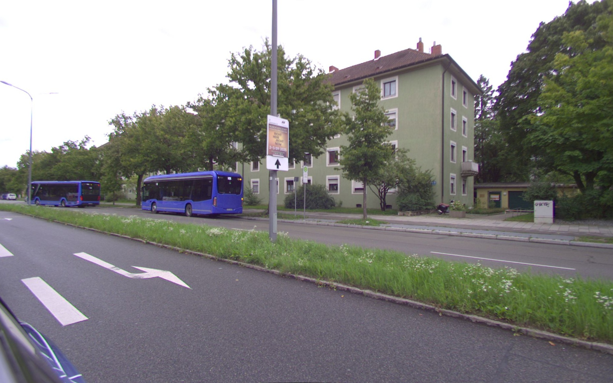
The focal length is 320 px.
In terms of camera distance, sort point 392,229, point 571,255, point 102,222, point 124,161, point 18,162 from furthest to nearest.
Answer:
1. point 18,162
2. point 124,161
3. point 392,229
4. point 102,222
5. point 571,255

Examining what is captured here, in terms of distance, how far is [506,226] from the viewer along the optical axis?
624 inches

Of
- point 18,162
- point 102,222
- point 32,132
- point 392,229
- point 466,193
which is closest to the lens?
point 102,222

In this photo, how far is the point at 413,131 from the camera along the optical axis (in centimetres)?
2805

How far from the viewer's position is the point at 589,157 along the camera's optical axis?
16647mm

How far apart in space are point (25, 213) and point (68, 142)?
38556mm

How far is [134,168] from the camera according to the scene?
37.3 m

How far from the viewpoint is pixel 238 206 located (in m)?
23.1

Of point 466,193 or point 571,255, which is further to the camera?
point 466,193

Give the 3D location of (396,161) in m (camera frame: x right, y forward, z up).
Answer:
(7.23, 24.25, 2.10)

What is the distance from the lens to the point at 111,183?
44.2 m

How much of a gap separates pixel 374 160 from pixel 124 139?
28.8 metres

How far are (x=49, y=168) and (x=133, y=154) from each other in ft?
121

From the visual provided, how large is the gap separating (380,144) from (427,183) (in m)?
11.1

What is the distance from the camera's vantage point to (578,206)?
642 inches

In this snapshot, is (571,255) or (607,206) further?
(607,206)

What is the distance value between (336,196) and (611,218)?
21.1 m

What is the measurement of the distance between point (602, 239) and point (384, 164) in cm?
979

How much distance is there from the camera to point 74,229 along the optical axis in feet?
43.1

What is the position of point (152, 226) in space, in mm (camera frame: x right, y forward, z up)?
(-4754, 10116, -1103)

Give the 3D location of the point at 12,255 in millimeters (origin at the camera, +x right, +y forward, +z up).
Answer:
(-6933, 7642, -1513)

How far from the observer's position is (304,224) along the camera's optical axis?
19.7 m

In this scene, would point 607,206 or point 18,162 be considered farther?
point 18,162
